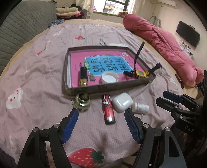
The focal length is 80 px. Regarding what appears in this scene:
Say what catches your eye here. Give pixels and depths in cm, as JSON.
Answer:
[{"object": "black-and-gold tube", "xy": [83, 77], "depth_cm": 20.2}, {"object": "white lid", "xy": [110, 78], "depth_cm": 22.9}, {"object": "white earbud case", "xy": [122, 102], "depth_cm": 20.1}, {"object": "shallow tray", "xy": [110, 88], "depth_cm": 21.1}, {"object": "bed", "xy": [42, 72], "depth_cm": 22.6}, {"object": "small white bottle", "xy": [140, 108], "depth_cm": 18.8}]

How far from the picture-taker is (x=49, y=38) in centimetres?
39.2

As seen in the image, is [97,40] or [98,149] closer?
[98,149]

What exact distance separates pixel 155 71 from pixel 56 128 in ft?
1.482

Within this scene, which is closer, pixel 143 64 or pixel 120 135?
pixel 120 135

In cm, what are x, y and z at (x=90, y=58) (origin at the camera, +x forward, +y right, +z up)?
(30.1, -4.6, 12.0)

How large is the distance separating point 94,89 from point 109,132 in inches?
4.26

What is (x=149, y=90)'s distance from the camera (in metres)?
0.248

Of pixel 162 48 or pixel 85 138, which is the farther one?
pixel 162 48

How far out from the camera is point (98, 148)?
0.134m

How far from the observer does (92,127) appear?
0.523 feet

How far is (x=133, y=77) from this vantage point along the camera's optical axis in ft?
0.868

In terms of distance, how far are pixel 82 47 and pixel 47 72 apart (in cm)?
18.1

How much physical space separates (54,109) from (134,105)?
0.657 feet

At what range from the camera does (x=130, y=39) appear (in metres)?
0.569

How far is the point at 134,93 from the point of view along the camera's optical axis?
238mm

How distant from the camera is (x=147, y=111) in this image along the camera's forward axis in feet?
0.614

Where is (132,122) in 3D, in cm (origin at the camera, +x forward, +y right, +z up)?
(8.6, 3.6, -4.1)
